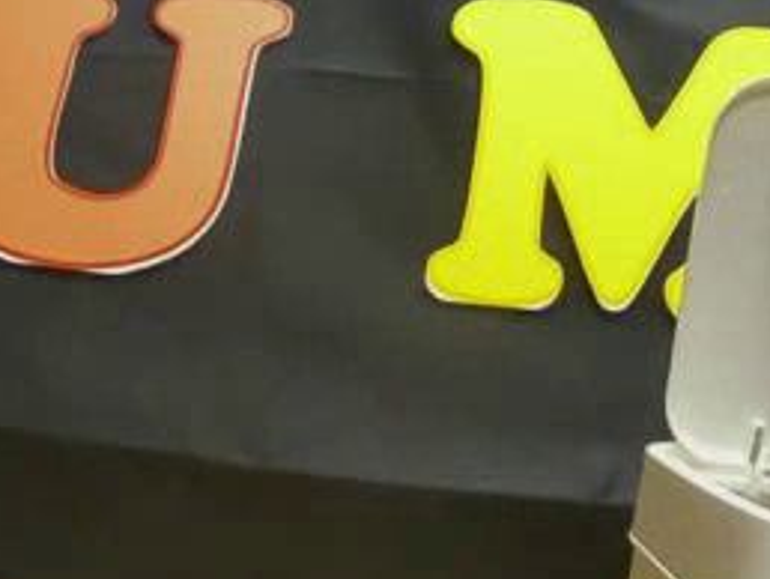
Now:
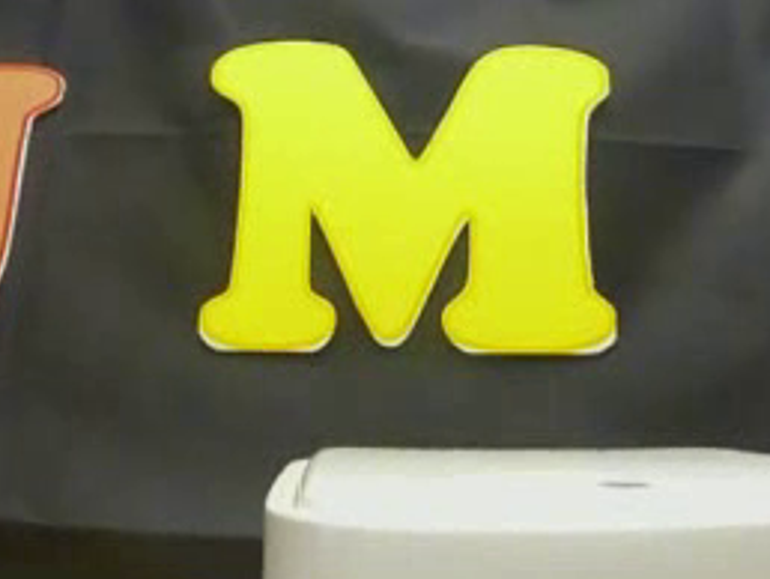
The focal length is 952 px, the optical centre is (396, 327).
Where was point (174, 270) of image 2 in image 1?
[403, 216]
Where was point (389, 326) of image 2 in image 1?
[614, 292]
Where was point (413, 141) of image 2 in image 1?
[650, 110]
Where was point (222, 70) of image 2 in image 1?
[462, 19]
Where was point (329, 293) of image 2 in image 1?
[558, 254]
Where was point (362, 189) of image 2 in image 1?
[597, 152]
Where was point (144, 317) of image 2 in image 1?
[369, 262]
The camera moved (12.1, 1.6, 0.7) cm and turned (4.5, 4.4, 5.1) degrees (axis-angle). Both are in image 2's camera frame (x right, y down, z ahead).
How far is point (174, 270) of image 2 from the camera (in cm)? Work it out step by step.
Match in image 1: (403, 216)
Lens distortion: too large to triangulate
Depth by eye ≈ 75.1 cm
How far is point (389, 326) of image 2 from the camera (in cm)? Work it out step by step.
Match in image 1: (614, 292)
Lens distortion: small
Without the rotation = (614, 292) rotated by (-4.5, -4.4, -5.1) degrees = (538, 351)
Disparity in x = 538 − 389 = 149 px
Pixels from centre = 538 − 396 = 142 px
Depth = (focal length × move right − pixels from centre × move ahead) / disparity = (952 × 12.1 − 142 × 0.7) / 149 = (11519.2 − 99.4) / 149 = 11419.8 / 149 = 76.6 cm
